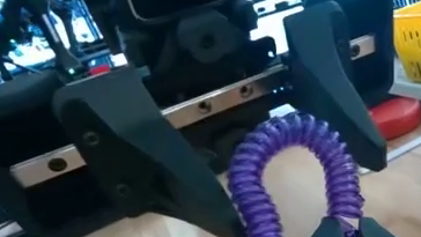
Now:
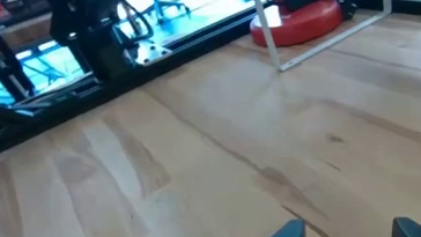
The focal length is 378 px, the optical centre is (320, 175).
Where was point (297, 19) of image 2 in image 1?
[379, 117]
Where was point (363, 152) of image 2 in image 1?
out of view
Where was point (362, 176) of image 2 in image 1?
out of view
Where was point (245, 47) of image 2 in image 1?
hidden
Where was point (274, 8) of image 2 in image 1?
hidden
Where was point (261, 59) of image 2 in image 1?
hidden
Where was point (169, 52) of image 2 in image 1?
hidden
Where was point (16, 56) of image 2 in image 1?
hidden
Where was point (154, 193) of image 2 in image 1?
out of view
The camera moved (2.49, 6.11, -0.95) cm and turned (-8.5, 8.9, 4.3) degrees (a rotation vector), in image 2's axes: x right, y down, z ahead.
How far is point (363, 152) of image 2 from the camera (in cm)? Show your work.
In image 1: out of view, so can't triangulate
Depth ~ 32.2 cm
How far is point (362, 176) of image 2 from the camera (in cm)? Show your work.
In image 1: out of view, so can't triangulate
Depth ~ 29.8 cm
